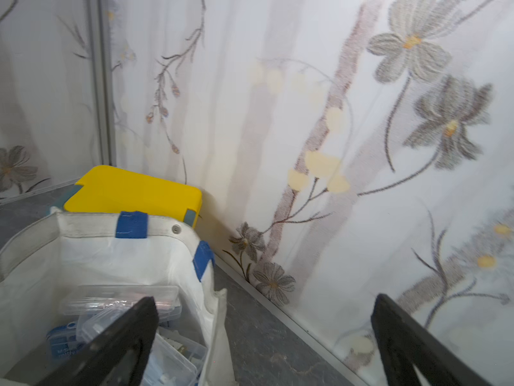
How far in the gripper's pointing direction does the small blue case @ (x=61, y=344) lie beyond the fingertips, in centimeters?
10.5 centimeters.
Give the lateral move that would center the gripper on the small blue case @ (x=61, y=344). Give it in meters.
0.265 meters left or so.
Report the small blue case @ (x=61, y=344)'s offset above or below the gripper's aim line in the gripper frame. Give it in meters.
Move 0.212 meters down.
